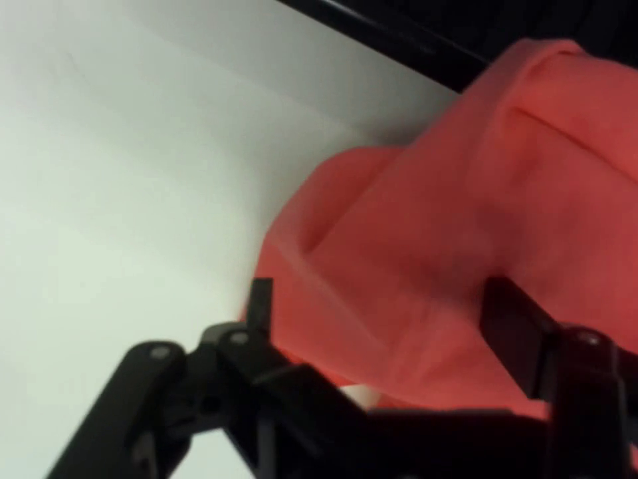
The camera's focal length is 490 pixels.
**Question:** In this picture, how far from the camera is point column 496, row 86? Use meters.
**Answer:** 0.159 m from the camera.

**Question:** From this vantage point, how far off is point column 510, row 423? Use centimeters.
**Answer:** Somewhere near 9.7 cm.

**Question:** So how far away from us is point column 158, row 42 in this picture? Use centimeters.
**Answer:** The depth is 20.5 cm.

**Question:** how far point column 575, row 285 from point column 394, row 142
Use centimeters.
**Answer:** Straight line: 9.8 cm.

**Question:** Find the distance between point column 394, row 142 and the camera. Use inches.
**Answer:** It's 8.8 in away.

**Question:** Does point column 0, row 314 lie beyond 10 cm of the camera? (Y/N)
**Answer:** Y

